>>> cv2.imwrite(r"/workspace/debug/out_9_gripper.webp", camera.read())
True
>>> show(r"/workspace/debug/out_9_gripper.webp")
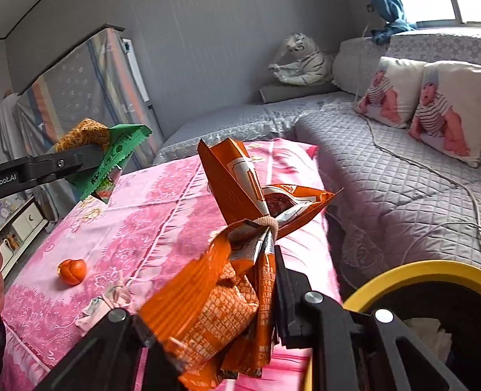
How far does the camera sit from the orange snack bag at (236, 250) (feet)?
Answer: 0.3 ft
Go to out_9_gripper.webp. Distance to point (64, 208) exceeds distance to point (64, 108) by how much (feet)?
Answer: 1.7 ft
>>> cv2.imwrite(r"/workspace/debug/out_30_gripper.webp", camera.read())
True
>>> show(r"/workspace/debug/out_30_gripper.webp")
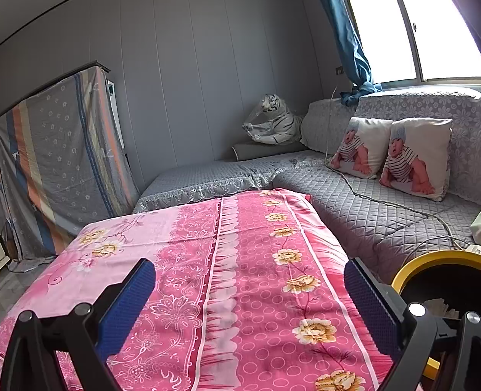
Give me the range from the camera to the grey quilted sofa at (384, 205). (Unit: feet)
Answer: 2.6 ft
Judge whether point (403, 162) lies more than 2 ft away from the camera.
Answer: yes
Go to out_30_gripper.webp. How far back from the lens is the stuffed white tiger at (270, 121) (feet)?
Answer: 7.2 ft
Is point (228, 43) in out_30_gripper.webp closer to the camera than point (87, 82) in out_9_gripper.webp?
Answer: no
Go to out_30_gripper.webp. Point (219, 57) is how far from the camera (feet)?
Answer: 7.1 ft
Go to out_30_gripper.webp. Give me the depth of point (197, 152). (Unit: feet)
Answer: 7.9 ft
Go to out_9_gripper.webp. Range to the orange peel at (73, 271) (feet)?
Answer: 1.1 ft
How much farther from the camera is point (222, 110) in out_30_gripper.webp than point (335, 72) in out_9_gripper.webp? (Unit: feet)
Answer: 1.8 ft
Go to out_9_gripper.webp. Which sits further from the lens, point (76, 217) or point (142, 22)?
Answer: point (142, 22)
